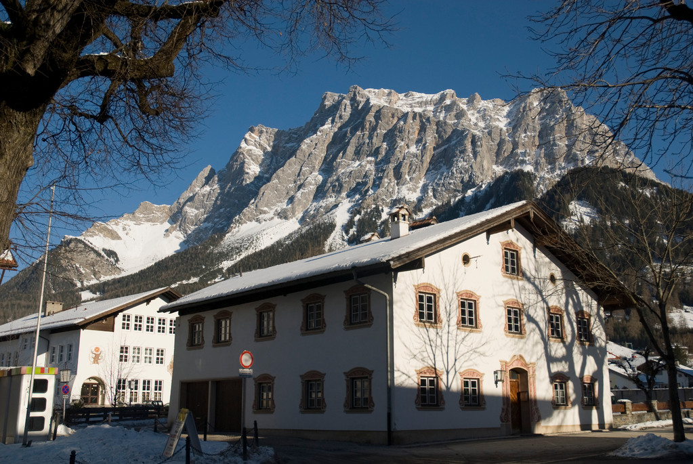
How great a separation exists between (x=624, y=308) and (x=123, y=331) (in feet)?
119

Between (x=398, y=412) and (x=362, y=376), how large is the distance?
1.99 metres

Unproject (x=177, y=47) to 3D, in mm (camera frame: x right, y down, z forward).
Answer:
(-2035, -2223, 7539)

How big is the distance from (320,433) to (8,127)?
19.8 metres

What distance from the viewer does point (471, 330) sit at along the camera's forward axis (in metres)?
25.0

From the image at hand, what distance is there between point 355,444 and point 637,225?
1286cm

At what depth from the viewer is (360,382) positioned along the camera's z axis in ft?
75.9

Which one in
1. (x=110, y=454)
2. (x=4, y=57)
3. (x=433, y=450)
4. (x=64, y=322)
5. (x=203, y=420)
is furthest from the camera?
(x=64, y=322)

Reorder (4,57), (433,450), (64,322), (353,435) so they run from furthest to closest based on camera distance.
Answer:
(64,322), (353,435), (433,450), (4,57)

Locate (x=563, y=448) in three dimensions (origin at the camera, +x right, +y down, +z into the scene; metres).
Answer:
(6.72, 6.70, 19.44)

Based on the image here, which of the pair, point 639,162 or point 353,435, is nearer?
point 639,162

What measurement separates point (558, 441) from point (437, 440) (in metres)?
4.23

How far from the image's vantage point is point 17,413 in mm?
21000

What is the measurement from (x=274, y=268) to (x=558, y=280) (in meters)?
14.9

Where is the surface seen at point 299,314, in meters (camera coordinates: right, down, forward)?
(-1.97, 3.44, 26.11)

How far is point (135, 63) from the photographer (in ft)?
24.6

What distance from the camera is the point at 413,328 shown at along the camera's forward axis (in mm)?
22984

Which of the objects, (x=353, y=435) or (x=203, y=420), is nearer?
(x=353, y=435)

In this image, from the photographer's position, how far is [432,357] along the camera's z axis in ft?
76.5

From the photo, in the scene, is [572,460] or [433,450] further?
[433,450]

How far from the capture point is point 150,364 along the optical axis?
51.2 meters

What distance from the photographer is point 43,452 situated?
53.0 ft

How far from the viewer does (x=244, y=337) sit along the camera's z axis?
28.8 m
